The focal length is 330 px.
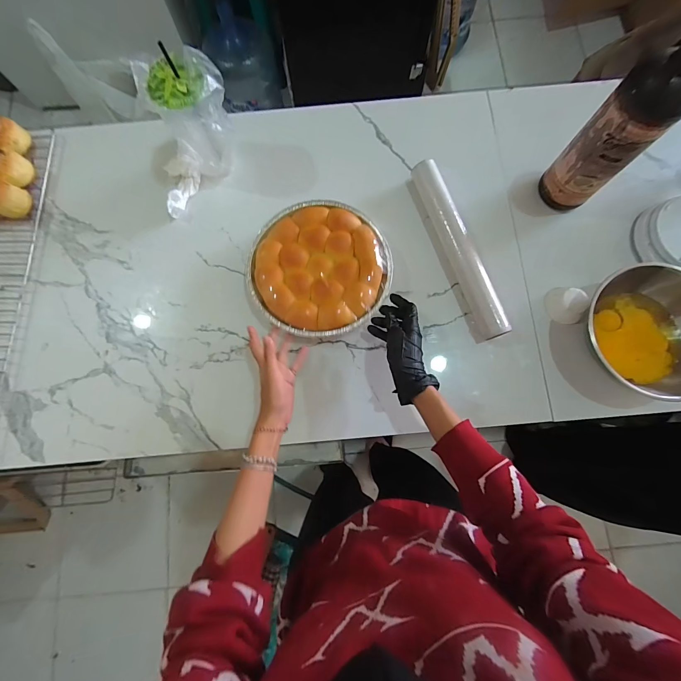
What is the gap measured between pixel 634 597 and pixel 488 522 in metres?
0.13

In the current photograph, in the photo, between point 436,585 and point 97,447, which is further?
point 97,447

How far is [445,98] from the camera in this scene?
616mm

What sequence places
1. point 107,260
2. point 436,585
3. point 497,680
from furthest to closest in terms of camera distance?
point 107,260 → point 436,585 → point 497,680

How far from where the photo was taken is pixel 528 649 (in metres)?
0.19

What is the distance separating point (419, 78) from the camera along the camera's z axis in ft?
4.09

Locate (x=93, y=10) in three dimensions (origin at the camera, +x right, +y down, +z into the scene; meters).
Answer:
(-0.843, -1.127, 1.137)

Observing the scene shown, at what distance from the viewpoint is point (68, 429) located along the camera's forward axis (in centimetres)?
51.4

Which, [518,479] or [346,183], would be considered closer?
[518,479]

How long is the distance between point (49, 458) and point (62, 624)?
3.857ft

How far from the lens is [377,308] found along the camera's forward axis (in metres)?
0.51

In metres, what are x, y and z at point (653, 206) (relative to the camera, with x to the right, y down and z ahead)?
(0.506, -0.217, 0.537)

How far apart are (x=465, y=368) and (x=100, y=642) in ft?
5.15

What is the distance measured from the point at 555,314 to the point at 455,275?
16.7 centimetres

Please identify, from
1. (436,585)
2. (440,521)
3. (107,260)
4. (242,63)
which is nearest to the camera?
(436,585)

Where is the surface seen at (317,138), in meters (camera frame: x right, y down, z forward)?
(-0.041, -0.358, 0.588)

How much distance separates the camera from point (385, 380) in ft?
1.70

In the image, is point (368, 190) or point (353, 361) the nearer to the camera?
point (353, 361)

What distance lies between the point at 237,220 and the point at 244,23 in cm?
107.1

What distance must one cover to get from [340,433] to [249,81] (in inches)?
55.54

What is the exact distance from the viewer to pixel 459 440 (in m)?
0.38

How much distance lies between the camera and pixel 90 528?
121.7cm

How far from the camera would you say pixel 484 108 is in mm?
606
